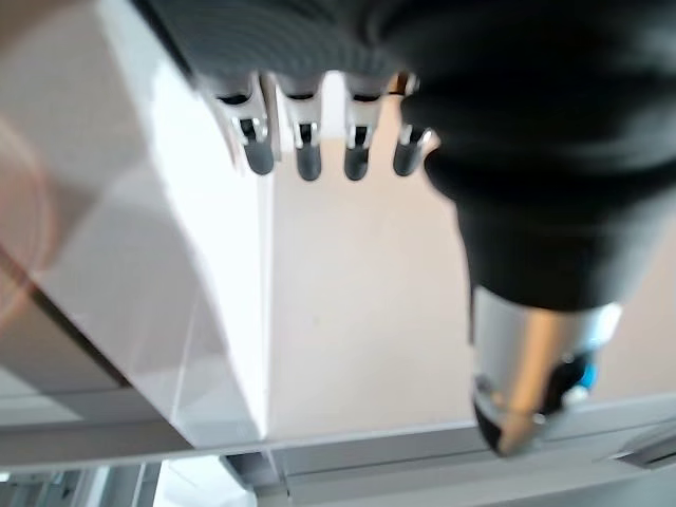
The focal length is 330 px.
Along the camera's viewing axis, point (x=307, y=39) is 69 mm out.
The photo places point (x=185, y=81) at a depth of 95 mm.
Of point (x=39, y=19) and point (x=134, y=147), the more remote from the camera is point (x=134, y=147).
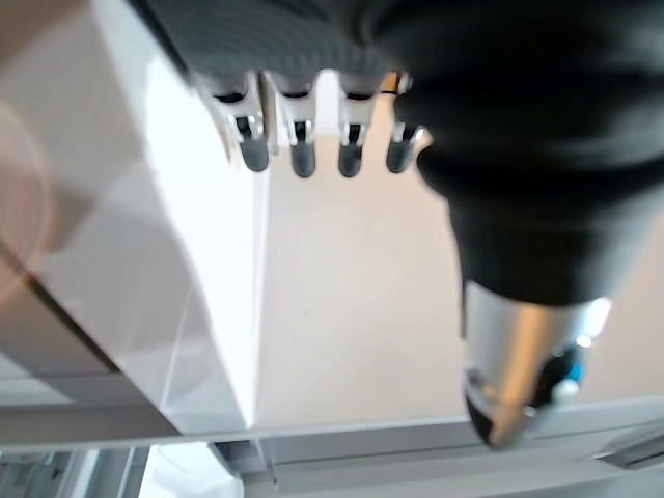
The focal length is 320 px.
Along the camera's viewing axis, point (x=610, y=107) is 49 mm out.
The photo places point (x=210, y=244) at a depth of 149 mm.
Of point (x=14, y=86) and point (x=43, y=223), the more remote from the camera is point (x=43, y=223).
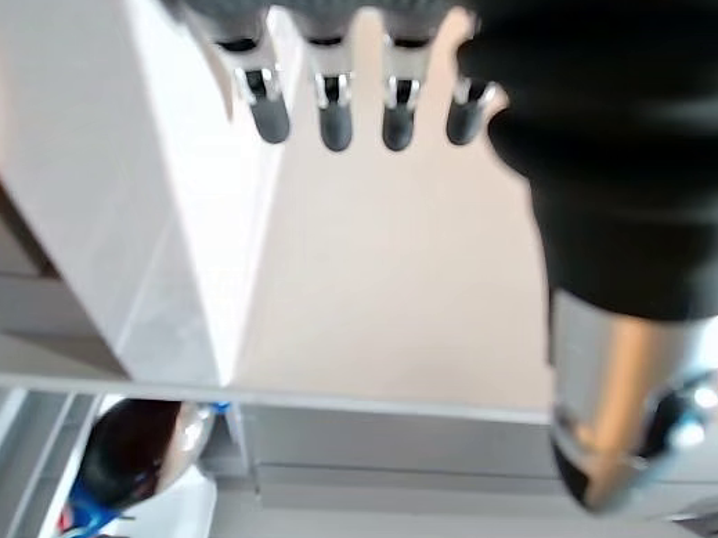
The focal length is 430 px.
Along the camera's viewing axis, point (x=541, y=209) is 75 mm out.
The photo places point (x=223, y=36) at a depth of 127 mm.
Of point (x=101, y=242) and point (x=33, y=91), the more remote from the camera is point (x=101, y=242).
